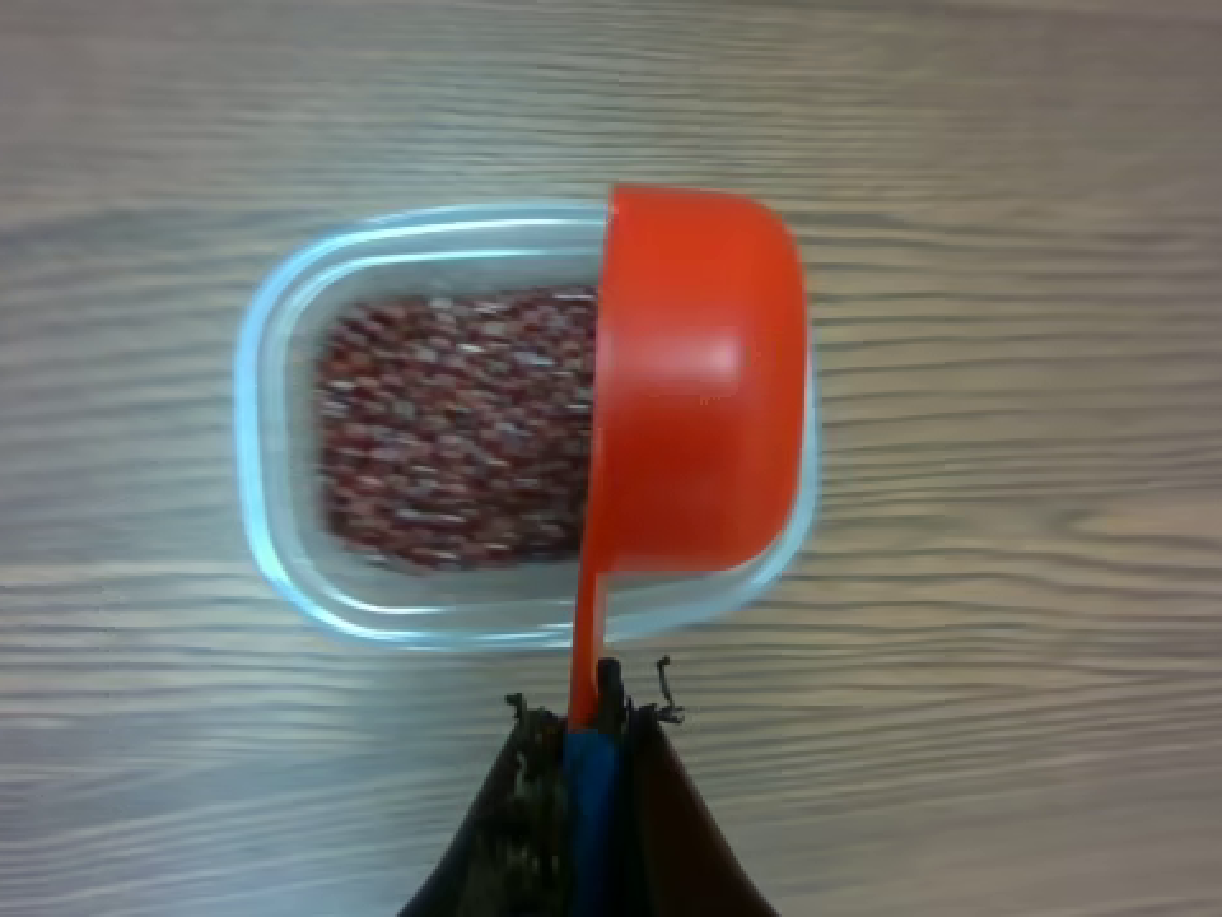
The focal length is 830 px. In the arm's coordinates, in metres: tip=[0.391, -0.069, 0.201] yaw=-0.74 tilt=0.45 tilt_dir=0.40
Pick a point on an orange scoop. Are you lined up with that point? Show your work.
Orange scoop: at (701, 314)
Spot straight below the gripper: (506, 549)
Gap right in the image ≈ 0.015 m
Gap up in the image ≈ 0.053 m
Image right, in the arm's axes = (cos(yaw), sin(yaw)) = (cos(-0.74), sin(-0.74)) = (0.738, -0.674)
Image up, in the arm's axes = (-sin(yaw), cos(yaw)) = (0.674, 0.738)
Move = gap right × image right + gap up × image up = 0.015 × (0.738, -0.674) + 0.053 × (0.674, 0.738) = (0.047, 0.029) m
Target = tip + move = (0.391, -0.069) + (0.047, 0.029) = (0.438, -0.040) m
Length of the move = √(0.047² + 0.029²) = 0.055 m
Lined up (within 0.02 m)? 0.055 ≥ 0.02, so no
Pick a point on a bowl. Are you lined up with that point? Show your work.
Bowl: at (492, 245)
Spot straight below the gripper: (506, 549)
Gap right in the image ≈ -0.006 m
Gap up in the image ≈ 0.089 m
Image right, in the arm's axes = (cos(yaw), sin(yaw)) = (cos(-0.74), sin(-0.74)) = (0.738, -0.674)
Image up, in the arm's axes = (-sin(yaw), cos(yaw)) = (0.674, 0.738)
Move = gap right × image right + gap up × image up = -0.006 × (0.738, -0.674) + 0.089 × (0.674, 0.738) = (0.056, 0.070) m
Target = tip + move = (0.391, -0.069) + (0.056, 0.070) = (0.447, 0.001) m
Length of the move = √(0.056² + 0.070²) = 0.090 m
Lined up (within 0.02 m)? 0.090 ≥ 0.02, so no
